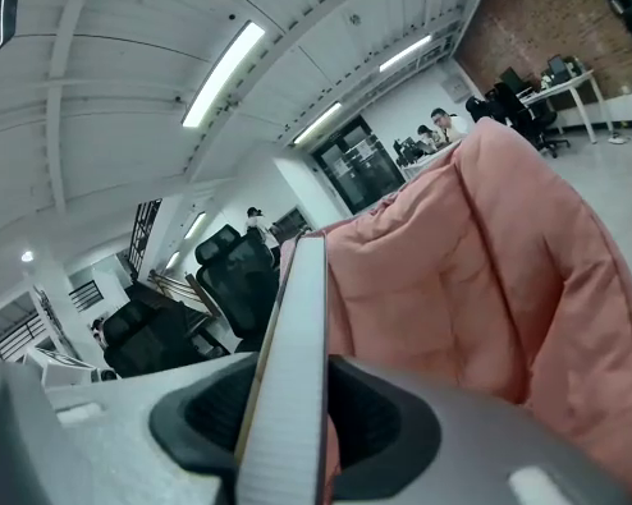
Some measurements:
Along the camera's viewing axis, the spot at pixel [260, 92] is 2.33 m out.
Of the spot at pixel [390, 289] and the spot at pixel [238, 163], the one sitting further away is the spot at pixel [238, 163].
The depth of the spot at pixel [192, 267] is 4.56 m.
Of the spot at pixel [319, 90] and the spot at pixel [215, 128], the one nearer the lens is the spot at pixel [215, 128].
The range from the camera to the spot at pixel [335, 133] is 4.75 m.
